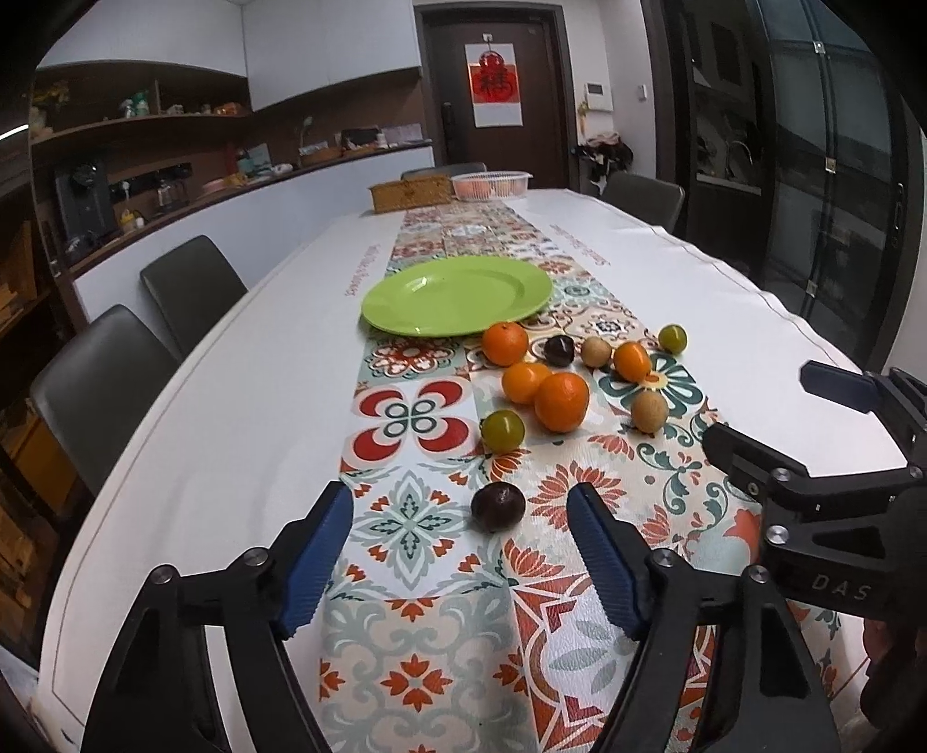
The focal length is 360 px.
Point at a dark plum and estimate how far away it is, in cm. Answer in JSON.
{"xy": [497, 505], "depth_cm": 17.7}
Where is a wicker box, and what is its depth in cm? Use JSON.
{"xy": [409, 193], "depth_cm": 99.2}
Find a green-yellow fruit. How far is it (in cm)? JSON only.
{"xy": [502, 430], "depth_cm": 21.7}
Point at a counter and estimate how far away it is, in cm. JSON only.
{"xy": [231, 405], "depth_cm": 30.7}
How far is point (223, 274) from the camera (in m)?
0.973
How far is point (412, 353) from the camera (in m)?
0.335
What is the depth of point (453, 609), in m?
0.152
